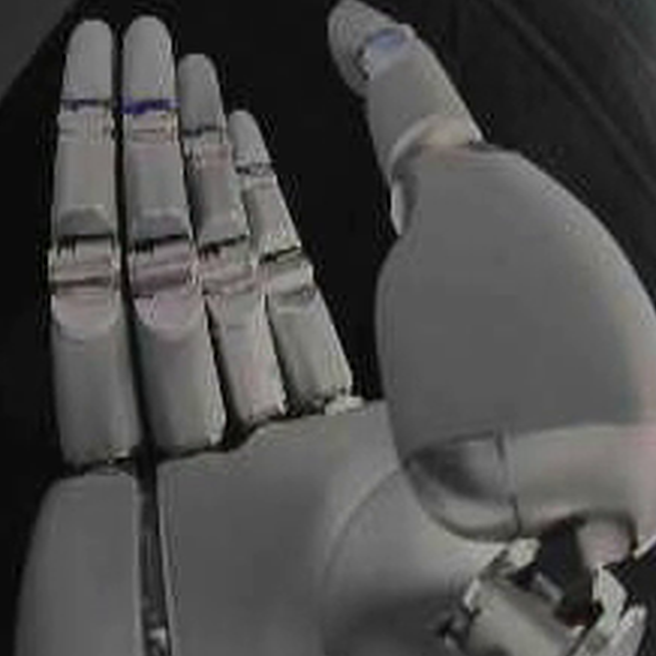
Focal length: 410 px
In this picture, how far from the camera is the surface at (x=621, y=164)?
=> ~97.9 cm
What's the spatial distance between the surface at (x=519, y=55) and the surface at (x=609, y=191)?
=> ~42.8 cm
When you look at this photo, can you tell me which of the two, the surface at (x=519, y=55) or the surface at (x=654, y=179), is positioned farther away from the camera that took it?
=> the surface at (x=654, y=179)
